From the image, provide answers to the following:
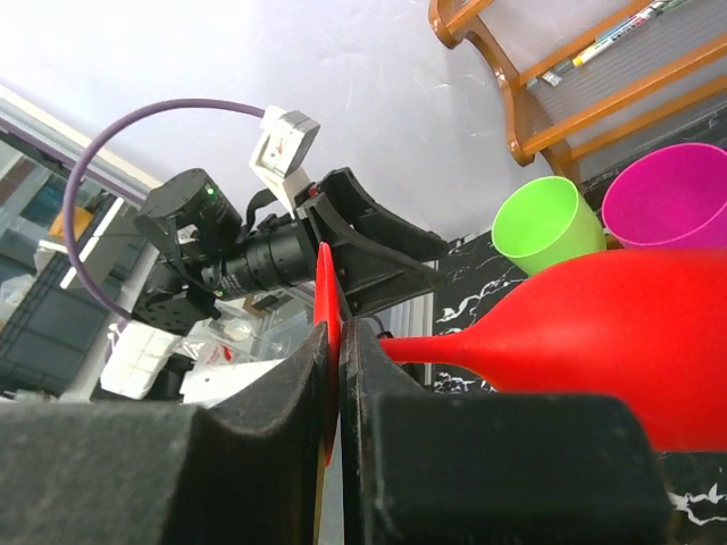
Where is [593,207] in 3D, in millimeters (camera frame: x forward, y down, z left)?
(549, -86, -283)

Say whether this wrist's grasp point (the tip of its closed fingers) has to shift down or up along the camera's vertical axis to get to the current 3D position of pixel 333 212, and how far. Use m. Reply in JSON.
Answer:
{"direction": "up", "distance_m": 0.064}

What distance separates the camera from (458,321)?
0.629 m

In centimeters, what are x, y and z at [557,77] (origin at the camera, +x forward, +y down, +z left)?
(48.0, -21.6, -20.9)

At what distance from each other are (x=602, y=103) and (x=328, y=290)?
1.229 feet

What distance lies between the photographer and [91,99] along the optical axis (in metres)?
0.650

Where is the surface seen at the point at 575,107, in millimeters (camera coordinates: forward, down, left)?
(442, -169, -211)

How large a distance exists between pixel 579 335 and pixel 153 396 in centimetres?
54.2

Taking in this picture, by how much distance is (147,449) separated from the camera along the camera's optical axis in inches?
1.25

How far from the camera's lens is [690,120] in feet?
1.657

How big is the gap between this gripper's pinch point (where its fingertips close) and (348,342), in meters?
0.030

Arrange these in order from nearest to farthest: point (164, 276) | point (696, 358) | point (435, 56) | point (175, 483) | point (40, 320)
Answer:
point (175, 483), point (696, 358), point (164, 276), point (435, 56), point (40, 320)

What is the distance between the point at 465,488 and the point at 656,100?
0.638 metres

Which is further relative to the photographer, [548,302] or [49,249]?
[49,249]

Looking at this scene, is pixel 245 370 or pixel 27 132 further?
pixel 27 132

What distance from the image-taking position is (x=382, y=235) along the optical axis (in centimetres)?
40.2

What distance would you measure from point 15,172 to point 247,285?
2450mm

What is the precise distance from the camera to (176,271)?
0.388 metres

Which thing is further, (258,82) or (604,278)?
(258,82)

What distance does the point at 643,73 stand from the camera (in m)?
0.404

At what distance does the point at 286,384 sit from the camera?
0.088m

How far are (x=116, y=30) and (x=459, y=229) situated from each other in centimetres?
56.5

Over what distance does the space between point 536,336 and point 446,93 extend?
19.03 inches

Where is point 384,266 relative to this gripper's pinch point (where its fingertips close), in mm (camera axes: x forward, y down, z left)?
(188, -25, -23)

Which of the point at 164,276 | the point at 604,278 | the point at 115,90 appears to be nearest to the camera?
the point at 604,278

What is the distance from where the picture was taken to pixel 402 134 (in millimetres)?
624

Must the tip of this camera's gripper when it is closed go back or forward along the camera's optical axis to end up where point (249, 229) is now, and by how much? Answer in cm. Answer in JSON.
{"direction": "forward", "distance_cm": 22.5}
